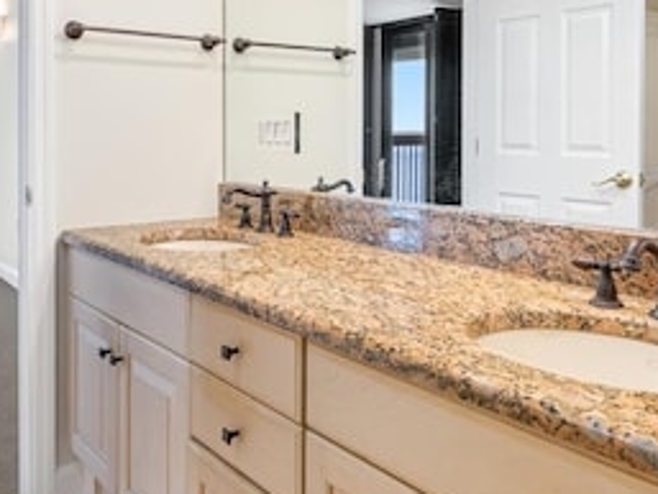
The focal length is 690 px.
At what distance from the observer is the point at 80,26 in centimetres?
204

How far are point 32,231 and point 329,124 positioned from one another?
0.98m

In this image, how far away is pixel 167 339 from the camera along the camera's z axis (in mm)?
1655

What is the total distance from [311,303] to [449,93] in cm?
79

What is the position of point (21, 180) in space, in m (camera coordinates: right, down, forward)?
(-0.96, -0.22, 2.12)

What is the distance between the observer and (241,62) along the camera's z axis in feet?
7.93

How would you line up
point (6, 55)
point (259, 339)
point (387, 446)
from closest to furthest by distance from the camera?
1. point (387, 446)
2. point (259, 339)
3. point (6, 55)

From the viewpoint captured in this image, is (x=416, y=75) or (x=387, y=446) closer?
(x=387, y=446)

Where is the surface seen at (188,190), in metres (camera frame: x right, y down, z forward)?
(-0.50, -0.21, 2.41)

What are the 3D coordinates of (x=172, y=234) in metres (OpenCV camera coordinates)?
(-0.49, -0.05, 2.17)

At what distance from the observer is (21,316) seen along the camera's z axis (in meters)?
2.18

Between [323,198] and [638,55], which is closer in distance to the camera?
[638,55]

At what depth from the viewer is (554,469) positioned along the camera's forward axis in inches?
34.6

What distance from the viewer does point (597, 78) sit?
1.48 metres

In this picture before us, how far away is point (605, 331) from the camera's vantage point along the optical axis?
1.26 m

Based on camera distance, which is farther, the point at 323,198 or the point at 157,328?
the point at 323,198

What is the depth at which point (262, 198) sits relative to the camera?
2292 millimetres

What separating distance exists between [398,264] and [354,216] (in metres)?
0.39

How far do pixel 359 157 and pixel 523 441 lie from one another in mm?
1319

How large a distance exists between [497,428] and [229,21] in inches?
73.2

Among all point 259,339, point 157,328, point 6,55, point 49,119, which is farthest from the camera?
point 6,55

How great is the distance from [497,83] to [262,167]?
1.03 metres

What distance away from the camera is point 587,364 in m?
1.27
